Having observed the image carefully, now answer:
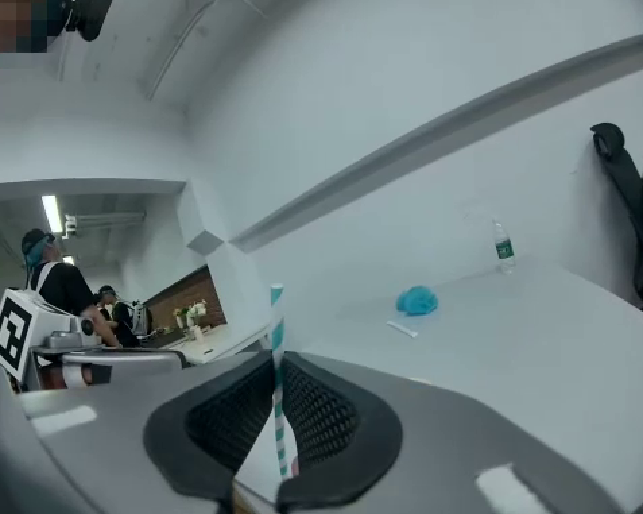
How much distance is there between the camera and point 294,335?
1.612 m

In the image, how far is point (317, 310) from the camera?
4.817ft

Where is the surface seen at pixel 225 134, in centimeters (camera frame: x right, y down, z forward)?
(-75.1, -102.3, 140.2)

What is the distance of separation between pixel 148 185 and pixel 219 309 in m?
1.523

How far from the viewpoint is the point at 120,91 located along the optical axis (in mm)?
979

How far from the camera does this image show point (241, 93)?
126.2cm

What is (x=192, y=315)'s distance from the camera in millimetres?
1282

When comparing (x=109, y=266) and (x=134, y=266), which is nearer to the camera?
(x=134, y=266)

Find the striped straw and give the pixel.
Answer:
(278, 385)

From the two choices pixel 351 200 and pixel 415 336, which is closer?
pixel 415 336

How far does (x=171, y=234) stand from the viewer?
2.199 meters

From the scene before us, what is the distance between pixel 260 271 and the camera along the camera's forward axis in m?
1.660

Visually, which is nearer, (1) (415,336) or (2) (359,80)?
(1) (415,336)

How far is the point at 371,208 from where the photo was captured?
46.62 inches

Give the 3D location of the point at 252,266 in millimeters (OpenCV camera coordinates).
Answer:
(-592, 83, 1696)

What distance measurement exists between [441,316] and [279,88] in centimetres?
156.8

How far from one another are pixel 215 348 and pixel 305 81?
1.782 m

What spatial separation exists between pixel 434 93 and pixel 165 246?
3235 millimetres
